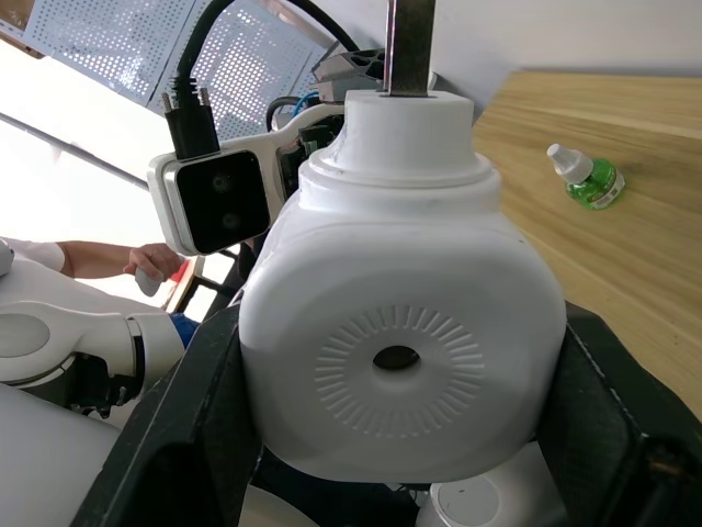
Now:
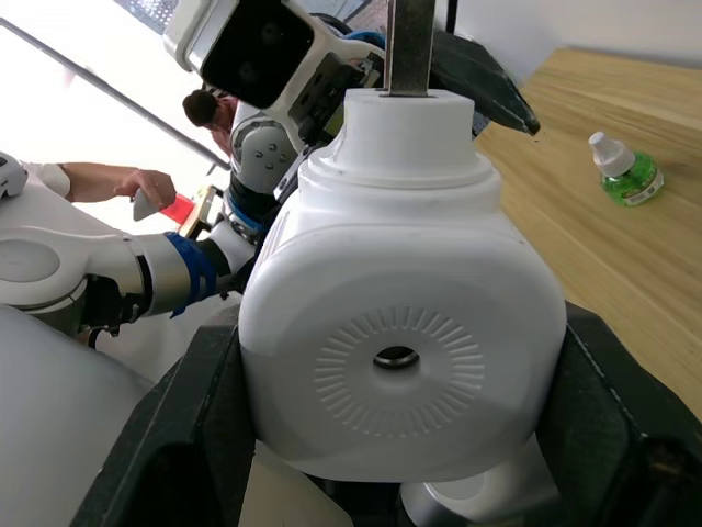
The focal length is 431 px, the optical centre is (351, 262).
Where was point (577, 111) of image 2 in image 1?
[537, 126]
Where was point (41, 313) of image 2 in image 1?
[29, 387]
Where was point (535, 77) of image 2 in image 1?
[495, 100]
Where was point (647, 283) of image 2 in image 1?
[625, 282]
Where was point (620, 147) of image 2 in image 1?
[577, 155]
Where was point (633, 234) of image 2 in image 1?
[605, 236]
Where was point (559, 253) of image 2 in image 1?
hidden
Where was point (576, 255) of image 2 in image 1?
[555, 263]
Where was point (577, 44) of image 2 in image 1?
[528, 65]
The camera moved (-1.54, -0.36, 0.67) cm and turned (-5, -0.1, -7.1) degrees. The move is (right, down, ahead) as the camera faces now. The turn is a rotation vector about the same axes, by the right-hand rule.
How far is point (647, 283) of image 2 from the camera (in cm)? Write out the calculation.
In image 1: (625, 282)
Lens distortion: small
Without the rotation = (625, 282) rotated by (5, 0.1, 7.1) degrees = (623, 278)
Disparity in x = 623 - 647 = -24 px
Pixels from centre = 623 - 351 = 272 px
Depth = (focal length * move right - pixels from centre * move ahead) / disparity = (431 * (-1.54) - 272 * 0.67) / (-24) = (-663.74 - 182.24) / (-24) = -845.98 / (-24) = 35.2 cm
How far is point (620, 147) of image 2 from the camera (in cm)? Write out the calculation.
In image 1: (577, 155)
Lens distortion: small
Without the rotation = (577, 155) rotated by (5, 0.1, 7.1) degrees = (597, 144)
Disparity in x = 597 - 620 = -23 px
Pixels from centre = 597 - 351 = 246 px
Depth = (focal length * move right - pixels from centre * move ahead) / disparity = (431 * (-1.54) - 246 * 0.67) / (-23) = (-663.74 - 164.82) / (-23) = -828.56 / (-23) = 36.0 cm
